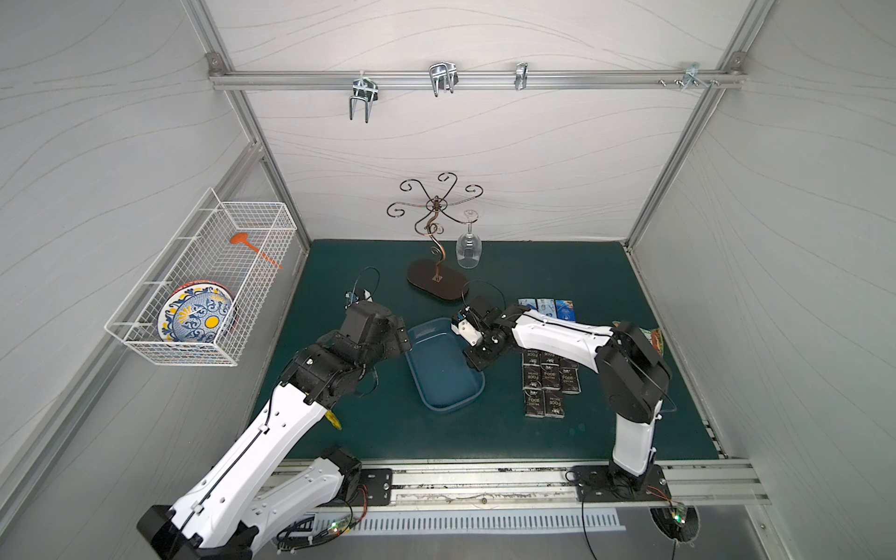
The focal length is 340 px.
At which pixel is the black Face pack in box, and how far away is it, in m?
(534, 403), 0.853 m
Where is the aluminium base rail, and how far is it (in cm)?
(496, 481), 76.8 cm
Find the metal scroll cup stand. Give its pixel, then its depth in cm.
(427, 277), 110.6 cm
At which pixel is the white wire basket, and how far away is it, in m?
(203, 298), 0.633 m
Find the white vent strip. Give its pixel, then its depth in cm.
(368, 522), 71.5 cm
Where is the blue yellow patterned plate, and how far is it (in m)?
(198, 311), 0.636 m
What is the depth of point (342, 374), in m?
0.48
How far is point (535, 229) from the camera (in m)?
1.23
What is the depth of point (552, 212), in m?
1.19
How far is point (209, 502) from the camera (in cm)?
38.8
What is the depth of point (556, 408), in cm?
84.4
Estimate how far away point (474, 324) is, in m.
0.75
